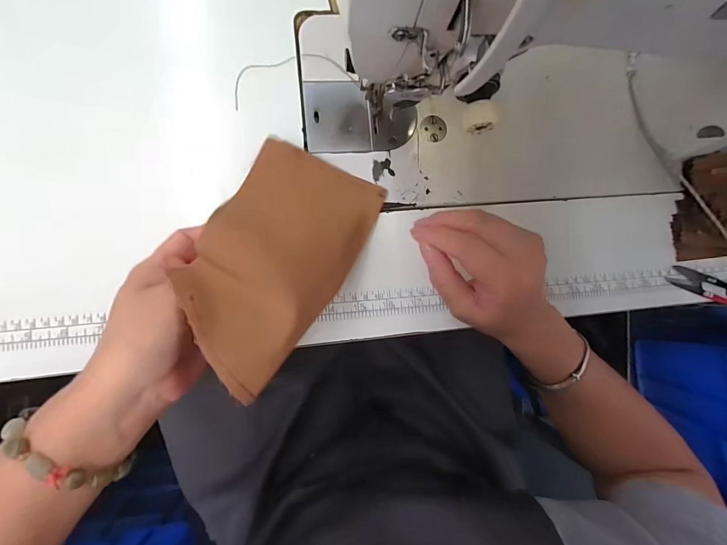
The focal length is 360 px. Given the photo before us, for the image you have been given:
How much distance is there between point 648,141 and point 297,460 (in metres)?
0.501

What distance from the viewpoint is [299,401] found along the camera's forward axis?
17.07 inches

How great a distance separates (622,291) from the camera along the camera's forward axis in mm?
342

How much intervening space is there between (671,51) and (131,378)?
343mm

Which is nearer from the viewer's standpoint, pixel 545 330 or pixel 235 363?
pixel 235 363

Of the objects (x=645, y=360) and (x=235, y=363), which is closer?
(x=235, y=363)

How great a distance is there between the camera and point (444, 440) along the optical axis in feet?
1.553

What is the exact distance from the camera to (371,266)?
12.51 inches

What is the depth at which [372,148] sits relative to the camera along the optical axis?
32.4 centimetres

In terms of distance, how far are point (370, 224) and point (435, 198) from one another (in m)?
0.066

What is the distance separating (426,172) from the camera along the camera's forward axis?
328 mm

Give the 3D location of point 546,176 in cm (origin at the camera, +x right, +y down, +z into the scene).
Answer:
(18.3, -9.6, 35.3)

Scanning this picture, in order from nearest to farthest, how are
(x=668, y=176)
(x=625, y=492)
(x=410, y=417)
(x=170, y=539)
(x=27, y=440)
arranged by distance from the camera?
1. (x=27, y=440)
2. (x=625, y=492)
3. (x=668, y=176)
4. (x=410, y=417)
5. (x=170, y=539)

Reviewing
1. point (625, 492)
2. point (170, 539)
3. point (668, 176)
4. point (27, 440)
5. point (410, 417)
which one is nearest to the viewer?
point (27, 440)

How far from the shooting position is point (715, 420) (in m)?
0.487

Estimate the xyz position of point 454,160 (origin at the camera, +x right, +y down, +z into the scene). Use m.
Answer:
(0.085, -0.104, 0.330)

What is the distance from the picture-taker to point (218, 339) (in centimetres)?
22.8

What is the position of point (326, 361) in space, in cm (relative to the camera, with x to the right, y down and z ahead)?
(-4.6, 11.2, 45.7)

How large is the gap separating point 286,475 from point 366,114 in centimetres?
39.6

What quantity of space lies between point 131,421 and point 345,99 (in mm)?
292

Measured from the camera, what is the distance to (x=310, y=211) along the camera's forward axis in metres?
0.293

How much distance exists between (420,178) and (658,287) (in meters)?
0.257

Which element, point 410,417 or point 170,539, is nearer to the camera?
point 410,417
